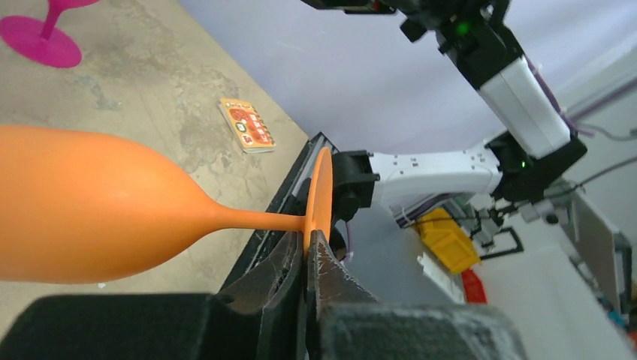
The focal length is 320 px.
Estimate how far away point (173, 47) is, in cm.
55.8
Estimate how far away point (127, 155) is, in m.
0.148
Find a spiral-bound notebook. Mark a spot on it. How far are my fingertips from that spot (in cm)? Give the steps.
Where the fingertips would meet: at (306, 237), depth ≈ 14.8 cm
Spiral-bound notebook: at (240, 112), depth ≈ 58.2 cm
Forward = object depth - fingertip depth = 58.2 - 14.8 = 43.4 cm
Right of the fingertips ≈ -14.3 cm
Down from the fingertips ≈ -15.2 cm
Straight-line distance = √(forward² + right² + down²) = √(43.4² + (-14.3)² + (-15.2)²) = 48.2 cm
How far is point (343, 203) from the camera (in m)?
0.460
